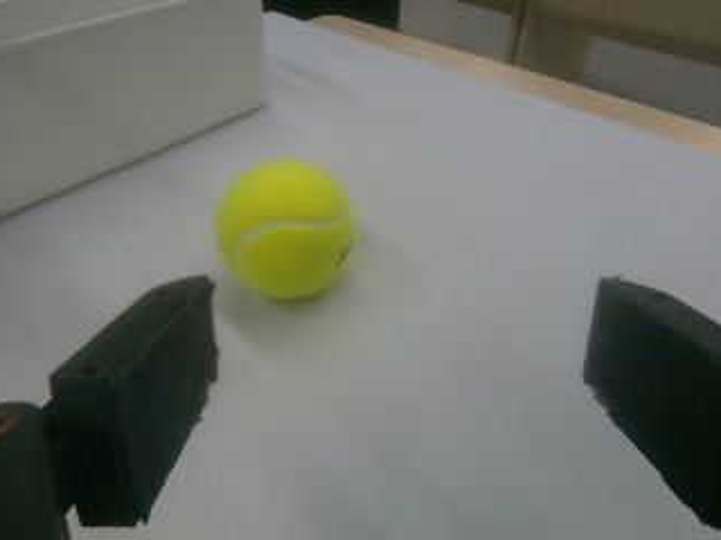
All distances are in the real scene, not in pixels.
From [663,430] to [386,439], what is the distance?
0.436ft

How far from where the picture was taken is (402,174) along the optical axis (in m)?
0.34

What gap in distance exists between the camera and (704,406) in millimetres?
71

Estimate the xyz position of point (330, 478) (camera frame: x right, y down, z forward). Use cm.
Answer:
(-1.2, 8.0, 18.7)

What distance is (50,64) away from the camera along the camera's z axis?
0.903 feet

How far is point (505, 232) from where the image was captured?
0.29m

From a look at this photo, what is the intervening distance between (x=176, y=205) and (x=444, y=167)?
182 millimetres

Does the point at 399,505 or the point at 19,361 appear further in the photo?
the point at 19,361

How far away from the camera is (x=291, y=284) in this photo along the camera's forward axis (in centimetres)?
22.5

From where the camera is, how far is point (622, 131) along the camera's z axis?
38.1 cm

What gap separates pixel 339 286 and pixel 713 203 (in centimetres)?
24.7

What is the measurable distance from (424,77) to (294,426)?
0.36 metres

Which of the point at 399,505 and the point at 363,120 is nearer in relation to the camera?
the point at 399,505

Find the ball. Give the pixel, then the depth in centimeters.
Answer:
(282, 226), 21.2 centimeters

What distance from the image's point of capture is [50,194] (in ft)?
1.02

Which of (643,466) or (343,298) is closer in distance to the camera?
(643,466)

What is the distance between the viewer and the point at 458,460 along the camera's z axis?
193 mm

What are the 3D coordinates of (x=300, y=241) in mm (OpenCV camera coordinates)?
(-26, -12, 215)
